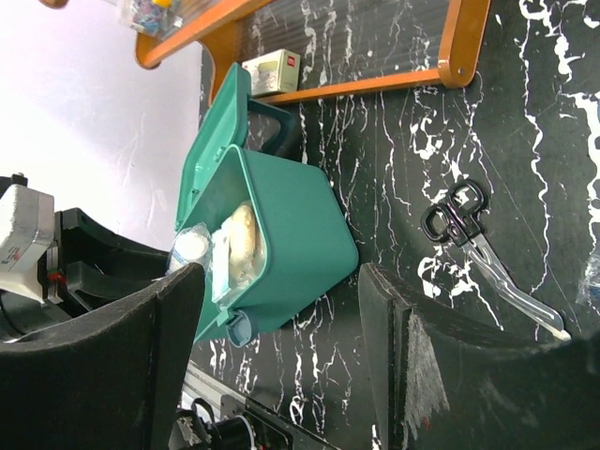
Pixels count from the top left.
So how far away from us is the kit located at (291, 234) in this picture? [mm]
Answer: About 351 millimeters
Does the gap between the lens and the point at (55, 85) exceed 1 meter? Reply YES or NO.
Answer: NO
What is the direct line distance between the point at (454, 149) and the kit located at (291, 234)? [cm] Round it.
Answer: About 16 centimeters
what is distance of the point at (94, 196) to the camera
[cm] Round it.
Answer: About 72 centimeters
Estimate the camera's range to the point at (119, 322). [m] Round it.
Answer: About 0.08 meters
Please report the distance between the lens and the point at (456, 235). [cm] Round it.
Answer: About 31 centimeters
